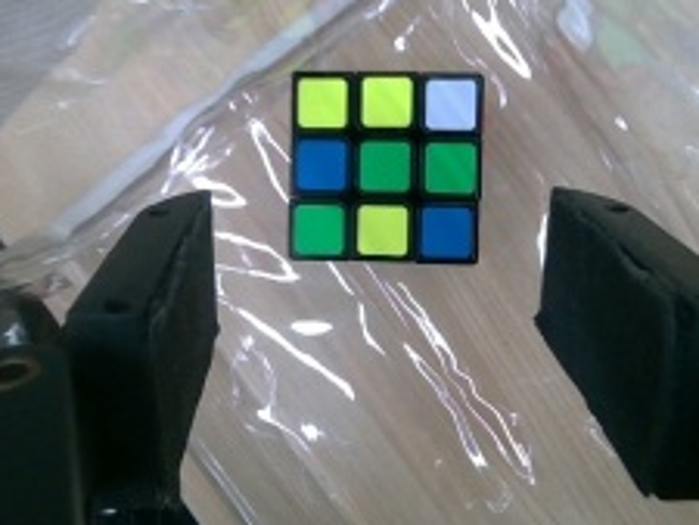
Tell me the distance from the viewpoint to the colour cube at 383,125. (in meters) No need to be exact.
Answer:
Approximately 0.20 m.
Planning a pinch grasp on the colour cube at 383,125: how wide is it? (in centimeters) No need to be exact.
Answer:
Around 5 cm, I'd say.
